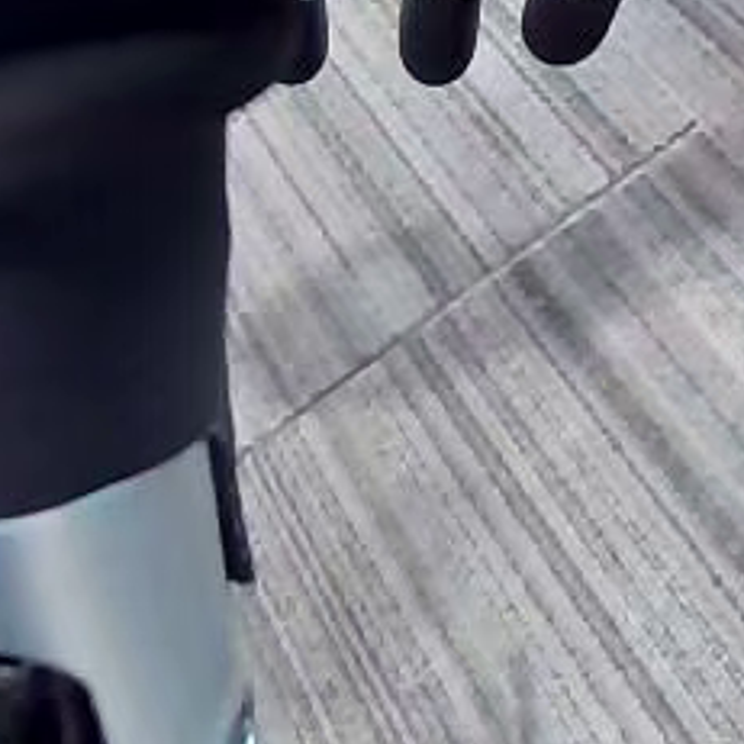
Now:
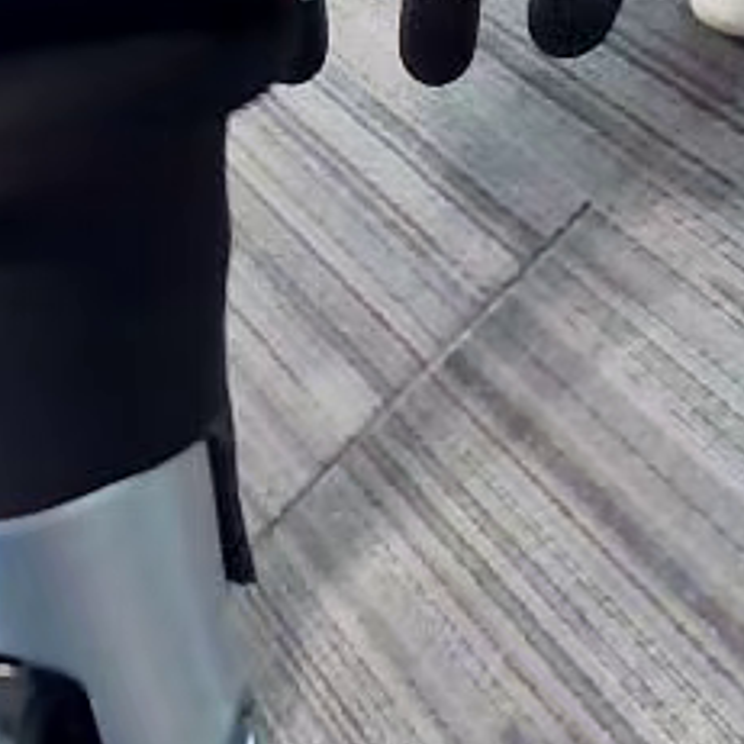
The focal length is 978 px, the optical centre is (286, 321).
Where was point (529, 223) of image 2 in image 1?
[627, 136]
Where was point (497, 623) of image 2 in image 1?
[522, 546]
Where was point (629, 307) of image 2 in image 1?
[721, 240]
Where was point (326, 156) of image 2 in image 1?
hidden
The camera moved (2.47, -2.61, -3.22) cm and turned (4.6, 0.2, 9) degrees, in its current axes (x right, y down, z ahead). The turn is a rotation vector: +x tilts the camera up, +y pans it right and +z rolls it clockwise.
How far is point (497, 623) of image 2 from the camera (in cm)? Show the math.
Match in image 1: (522, 546)
Lens distortion: small
With the camera's turn undone = (522, 546) rotated by (-4.6, -0.2, -9) degrees = (562, 589)
Disparity in x = 562 - 497 = 65 px
Pixels from centre = 562 - 286 = 276 px
Depth = (focal length * move right - pixels from centre * move ahead) / disparity = (978 * 2.47 - 276 * (-3.22)) / 65 = (2415.66 - (-888.72)) / 65 = 3304.38 / 65 = 50.8 cm
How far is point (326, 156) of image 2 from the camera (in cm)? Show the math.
Match in image 1: hidden, so can't triangulate
Depth ≈ 66.0 cm
